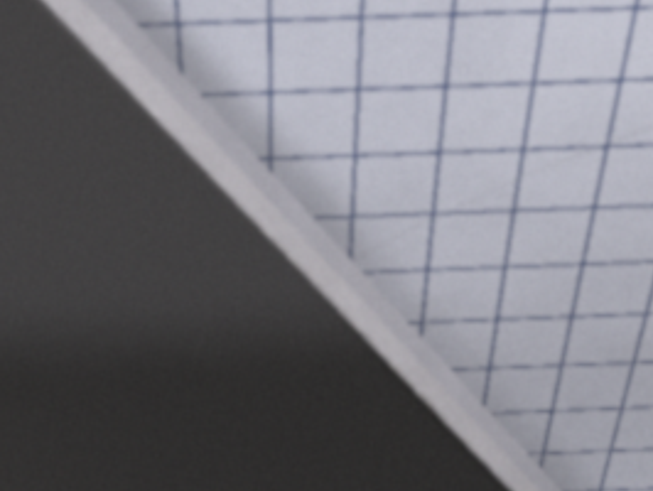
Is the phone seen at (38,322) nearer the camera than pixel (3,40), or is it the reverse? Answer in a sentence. Of the phone seen at (38,322) and pixel (3,40), the lower depth value goes to pixel (3,40).
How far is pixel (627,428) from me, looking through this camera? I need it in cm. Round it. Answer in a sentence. The distance between the camera and pixel (627,428) comes out to 18 cm.
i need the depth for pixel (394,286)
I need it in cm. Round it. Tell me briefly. The range from the camera to pixel (394,286) is 16 cm.
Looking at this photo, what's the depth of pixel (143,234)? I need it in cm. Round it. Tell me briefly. From the lens, pixel (143,234) is about 14 cm away.
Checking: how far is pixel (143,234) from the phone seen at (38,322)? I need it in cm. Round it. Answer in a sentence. As the crow flies, pixel (143,234) to the phone seen at (38,322) is 2 cm.
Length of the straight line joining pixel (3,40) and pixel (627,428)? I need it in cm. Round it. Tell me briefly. Straight-line distance, pixel (3,40) to pixel (627,428): 10 cm.
